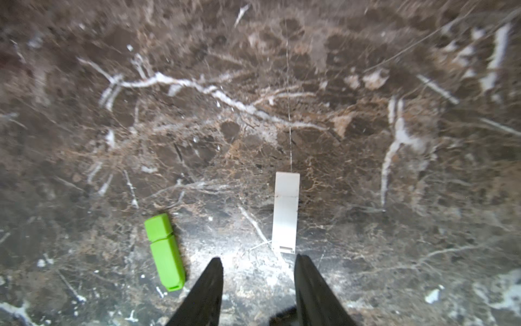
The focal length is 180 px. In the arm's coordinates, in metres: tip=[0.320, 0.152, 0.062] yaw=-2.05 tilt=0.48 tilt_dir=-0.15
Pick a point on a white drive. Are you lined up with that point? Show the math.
White drive: at (285, 212)
Going straight down, the gripper lands at: (270, 233)
Offset right in the picture ≈ 0.012 m
Offset up in the picture ≈ 0.016 m
Picture right, in the arm's axes = (cos(yaw), sin(yaw)) = (cos(-2.05), sin(-2.05)) = (-0.461, -0.887)
Picture up, in the arm's axes = (-sin(yaw), cos(yaw)) = (0.887, -0.461)
Move = offset right × picture right + offset up × picture up = 0.012 × (-0.461, -0.887) + 0.016 × (0.887, -0.461) = (0.009, -0.018) m
New position = tip + move = (0.320, 0.152) + (0.009, -0.018) = (0.329, 0.134) m
Length of the move = √(0.009² + (-0.018)²) = 0.02012 m
Lined up (within 0.02 m)? 0.02012 ≥ 0.02, so no
